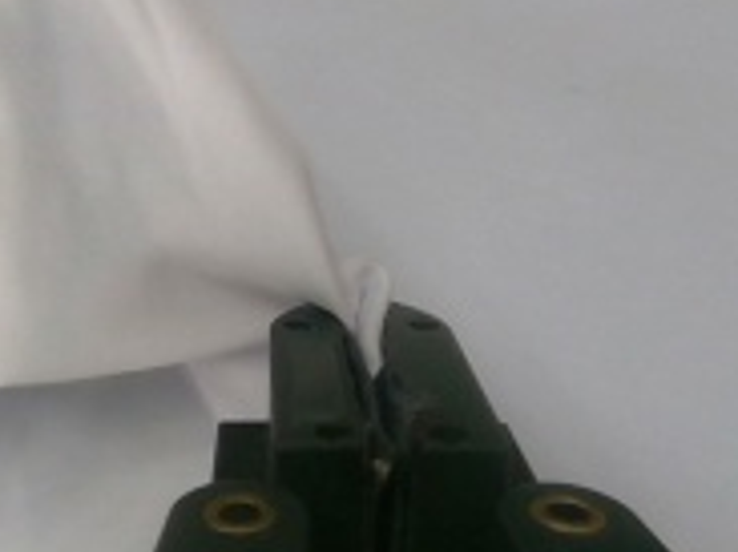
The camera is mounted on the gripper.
* **the white garment located at (78, 167) z distance from camera:** 12.5 cm
* **point (623, 199) z distance from camera:** 21.8 cm
* **point (167, 400) z distance from camera:** 17.5 cm
* **point (731, 433) z distance from camera:** 18.1 cm
* **point (566, 284) z distance from camera:** 20.1 cm
* **point (498, 82) z distance from camera:** 24.0 cm
* **dist the white garment located at (78, 167) to point (623, 199):** 13.8 cm
* **point (546, 147) z-depth:** 22.7 cm
